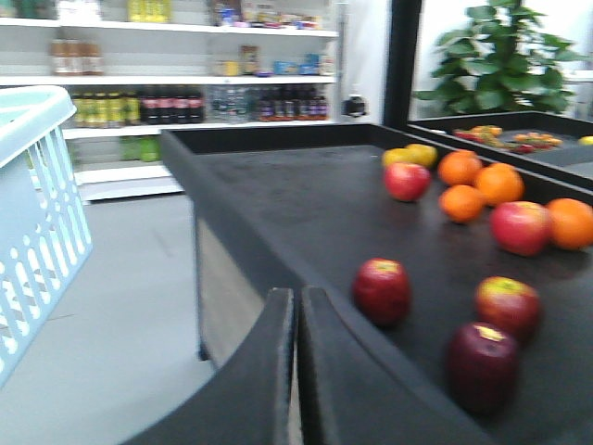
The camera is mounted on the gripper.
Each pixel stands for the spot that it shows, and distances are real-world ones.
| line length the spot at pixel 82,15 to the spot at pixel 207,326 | 2.00 m. |
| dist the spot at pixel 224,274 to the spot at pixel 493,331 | 0.76 m. |
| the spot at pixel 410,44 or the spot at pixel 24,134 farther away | The spot at pixel 410,44. |
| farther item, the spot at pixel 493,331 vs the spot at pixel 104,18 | The spot at pixel 104,18. |
